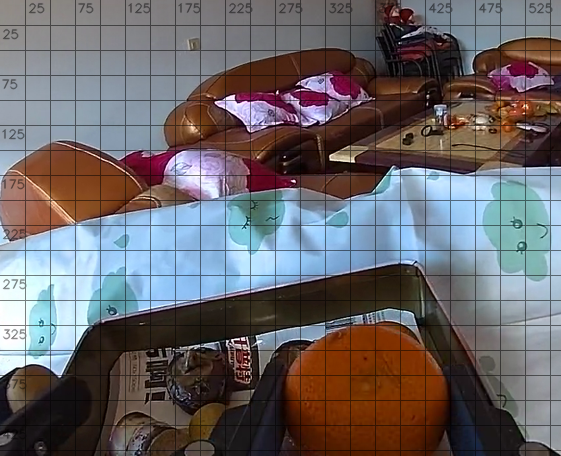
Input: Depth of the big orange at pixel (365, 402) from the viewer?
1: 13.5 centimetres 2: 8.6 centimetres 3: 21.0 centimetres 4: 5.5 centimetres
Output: 2
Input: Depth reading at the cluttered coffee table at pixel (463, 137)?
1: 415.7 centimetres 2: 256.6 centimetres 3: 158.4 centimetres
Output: 3
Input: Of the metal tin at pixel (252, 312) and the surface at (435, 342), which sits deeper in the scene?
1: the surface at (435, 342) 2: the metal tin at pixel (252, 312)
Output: 2
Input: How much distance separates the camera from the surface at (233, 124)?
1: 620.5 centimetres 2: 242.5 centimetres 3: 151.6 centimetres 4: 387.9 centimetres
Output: 2
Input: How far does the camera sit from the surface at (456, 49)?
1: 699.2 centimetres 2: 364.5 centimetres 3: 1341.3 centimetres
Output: 2
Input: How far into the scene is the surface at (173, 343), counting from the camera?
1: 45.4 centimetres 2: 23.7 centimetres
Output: 2
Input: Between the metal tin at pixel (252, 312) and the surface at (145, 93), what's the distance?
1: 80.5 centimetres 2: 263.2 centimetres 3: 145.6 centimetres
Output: 2
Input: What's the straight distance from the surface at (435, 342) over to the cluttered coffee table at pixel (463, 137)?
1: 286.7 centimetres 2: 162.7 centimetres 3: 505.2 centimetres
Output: 2
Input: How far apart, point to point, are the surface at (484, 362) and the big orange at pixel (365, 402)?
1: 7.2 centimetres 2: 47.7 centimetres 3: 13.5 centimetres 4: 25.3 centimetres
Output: 3
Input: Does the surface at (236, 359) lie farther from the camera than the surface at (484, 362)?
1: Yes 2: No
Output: 1
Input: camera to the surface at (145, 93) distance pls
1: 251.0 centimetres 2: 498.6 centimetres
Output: 1
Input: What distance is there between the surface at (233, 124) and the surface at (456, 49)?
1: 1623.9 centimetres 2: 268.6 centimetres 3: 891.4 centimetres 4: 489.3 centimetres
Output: 2
